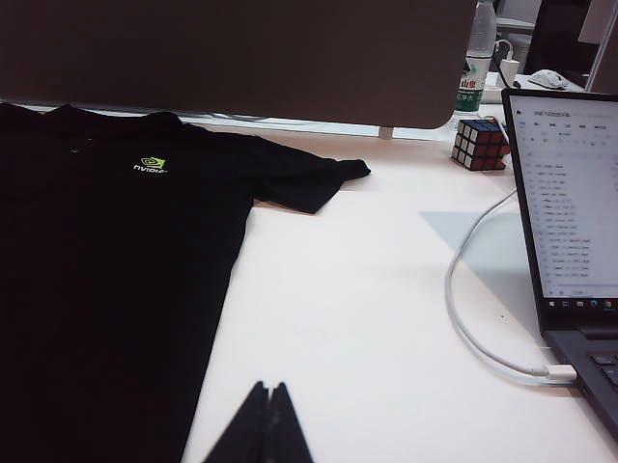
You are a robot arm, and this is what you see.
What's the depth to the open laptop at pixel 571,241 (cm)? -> Looks like 35.6 cm.
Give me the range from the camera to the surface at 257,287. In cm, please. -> Roughly 37.0 cm.
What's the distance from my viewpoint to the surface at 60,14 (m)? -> Looks like 0.631 m.
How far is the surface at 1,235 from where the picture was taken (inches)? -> Close to 14.6 in.
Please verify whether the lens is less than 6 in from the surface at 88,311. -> No
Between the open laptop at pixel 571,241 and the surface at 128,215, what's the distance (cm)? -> Around 38.9 cm, point to point.
